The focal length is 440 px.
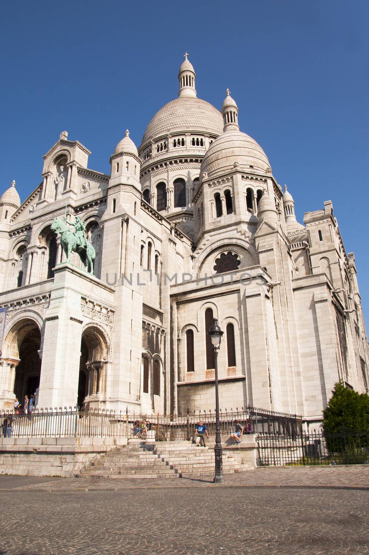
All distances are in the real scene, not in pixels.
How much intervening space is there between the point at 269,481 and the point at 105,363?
504 inches

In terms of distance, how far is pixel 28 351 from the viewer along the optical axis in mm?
27422

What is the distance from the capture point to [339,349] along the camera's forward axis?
1105 inches

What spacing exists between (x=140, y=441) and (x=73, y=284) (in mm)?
8374

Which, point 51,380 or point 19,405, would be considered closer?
point 51,380

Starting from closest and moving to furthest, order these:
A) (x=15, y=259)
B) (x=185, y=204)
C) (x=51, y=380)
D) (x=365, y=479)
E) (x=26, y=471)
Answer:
1. (x=365, y=479)
2. (x=26, y=471)
3. (x=51, y=380)
4. (x=15, y=259)
5. (x=185, y=204)

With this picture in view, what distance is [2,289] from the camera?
32.7 metres

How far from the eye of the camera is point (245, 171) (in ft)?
118

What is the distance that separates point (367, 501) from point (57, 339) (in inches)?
600

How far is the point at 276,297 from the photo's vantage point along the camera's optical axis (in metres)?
28.5

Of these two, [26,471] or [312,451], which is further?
[312,451]

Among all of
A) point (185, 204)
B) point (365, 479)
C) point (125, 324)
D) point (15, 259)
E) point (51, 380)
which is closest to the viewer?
point (365, 479)

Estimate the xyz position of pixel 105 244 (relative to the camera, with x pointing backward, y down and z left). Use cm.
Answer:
(-2791, -212, 503)

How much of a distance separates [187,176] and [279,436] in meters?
33.1

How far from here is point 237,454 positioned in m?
17.8

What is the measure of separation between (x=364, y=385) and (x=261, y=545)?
33.9 m

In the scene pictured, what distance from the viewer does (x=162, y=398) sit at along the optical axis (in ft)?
90.6

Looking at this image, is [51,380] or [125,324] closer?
[51,380]

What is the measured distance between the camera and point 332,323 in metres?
27.0

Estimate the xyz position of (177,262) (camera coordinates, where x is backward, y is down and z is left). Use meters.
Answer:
(-33.53, -1.15, 0.50)

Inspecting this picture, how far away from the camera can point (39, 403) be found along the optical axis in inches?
791

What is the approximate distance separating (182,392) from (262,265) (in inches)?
399

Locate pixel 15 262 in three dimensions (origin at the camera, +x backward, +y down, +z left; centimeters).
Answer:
(-3366, -115, 1293)
